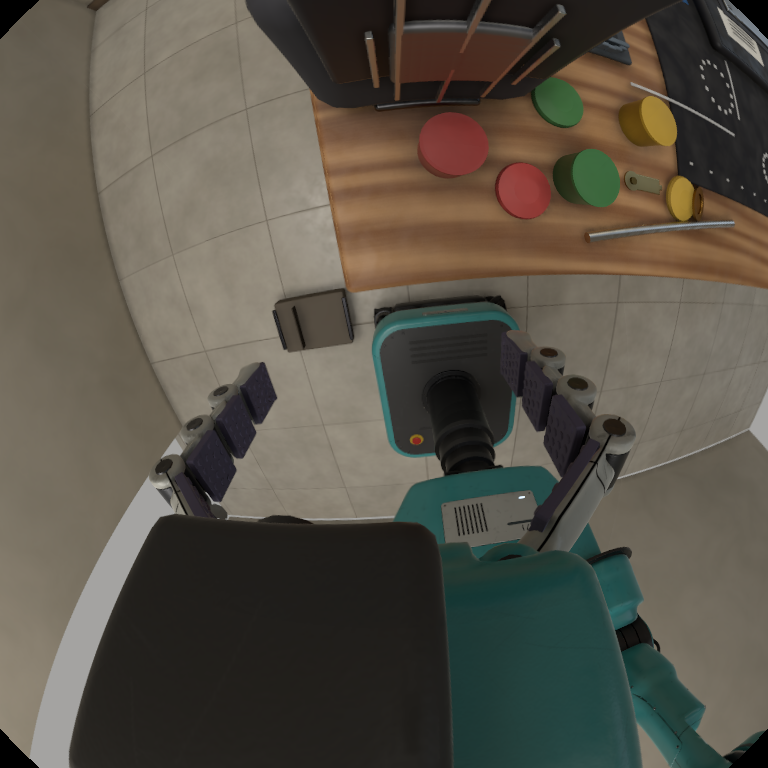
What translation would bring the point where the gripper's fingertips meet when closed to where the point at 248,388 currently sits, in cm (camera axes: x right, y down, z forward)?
(-6.0, 1.1, -1.8)

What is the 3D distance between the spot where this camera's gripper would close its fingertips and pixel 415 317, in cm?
76.8

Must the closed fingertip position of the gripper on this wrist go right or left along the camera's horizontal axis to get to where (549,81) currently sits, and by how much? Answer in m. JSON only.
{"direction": "right", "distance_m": 0.180}

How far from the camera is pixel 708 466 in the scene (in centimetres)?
137.5

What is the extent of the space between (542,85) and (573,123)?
0.179ft

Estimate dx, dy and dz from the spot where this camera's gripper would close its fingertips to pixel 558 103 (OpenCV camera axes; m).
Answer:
(0.189, -0.293, 0.048)

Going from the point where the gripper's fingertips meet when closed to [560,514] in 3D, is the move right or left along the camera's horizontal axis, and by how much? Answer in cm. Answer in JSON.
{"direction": "right", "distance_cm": 3.9}

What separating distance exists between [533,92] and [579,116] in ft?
0.194

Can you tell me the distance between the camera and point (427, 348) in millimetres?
921

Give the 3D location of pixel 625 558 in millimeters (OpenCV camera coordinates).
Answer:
(407, 294, 353)

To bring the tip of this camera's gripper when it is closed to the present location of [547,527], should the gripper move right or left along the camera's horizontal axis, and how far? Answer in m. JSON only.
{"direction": "right", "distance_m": 0.037}

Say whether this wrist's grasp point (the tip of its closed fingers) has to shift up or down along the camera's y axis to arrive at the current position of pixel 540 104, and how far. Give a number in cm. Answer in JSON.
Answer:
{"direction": "up", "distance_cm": 28.9}

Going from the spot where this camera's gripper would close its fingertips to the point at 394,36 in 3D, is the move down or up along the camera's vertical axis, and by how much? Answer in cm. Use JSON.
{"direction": "up", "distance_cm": 16.1}

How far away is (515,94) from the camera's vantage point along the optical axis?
17.9cm

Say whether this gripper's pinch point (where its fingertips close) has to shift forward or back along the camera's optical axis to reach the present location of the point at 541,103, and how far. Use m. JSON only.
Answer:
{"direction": "forward", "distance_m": 0.054}

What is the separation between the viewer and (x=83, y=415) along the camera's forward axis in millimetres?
813

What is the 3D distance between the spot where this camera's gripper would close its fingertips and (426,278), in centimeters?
21.7

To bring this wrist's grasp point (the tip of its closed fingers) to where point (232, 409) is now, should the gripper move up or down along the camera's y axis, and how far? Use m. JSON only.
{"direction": "down", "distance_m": 0.019}

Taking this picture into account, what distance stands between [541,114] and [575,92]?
61mm

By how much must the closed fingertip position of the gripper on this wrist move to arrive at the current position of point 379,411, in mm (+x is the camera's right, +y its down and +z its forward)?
(-19, 128, 1197)
